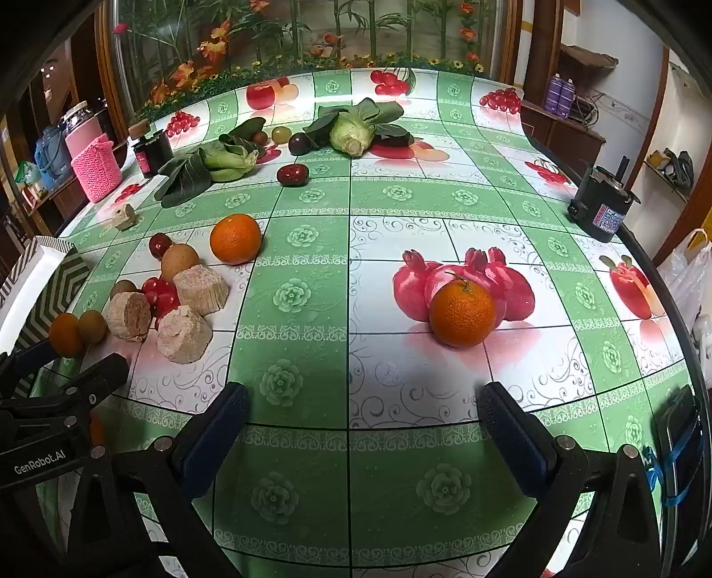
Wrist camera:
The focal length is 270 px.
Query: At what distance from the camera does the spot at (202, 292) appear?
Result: 0.126 meters
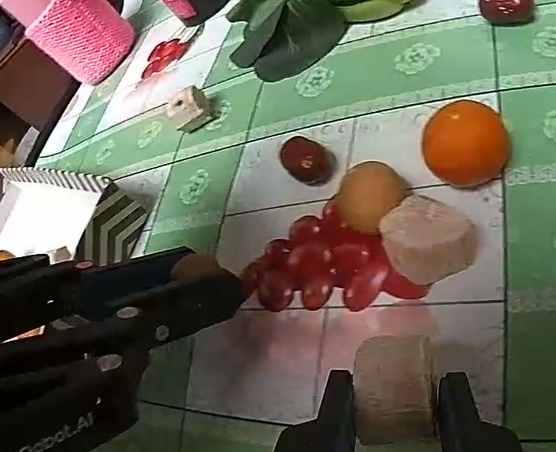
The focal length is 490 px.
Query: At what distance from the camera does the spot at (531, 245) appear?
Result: 0.149 meters
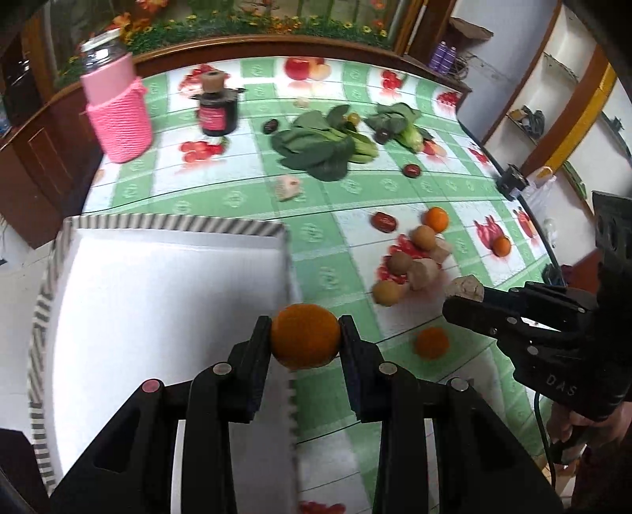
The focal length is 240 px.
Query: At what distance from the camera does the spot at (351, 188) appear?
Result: 0.278 meters
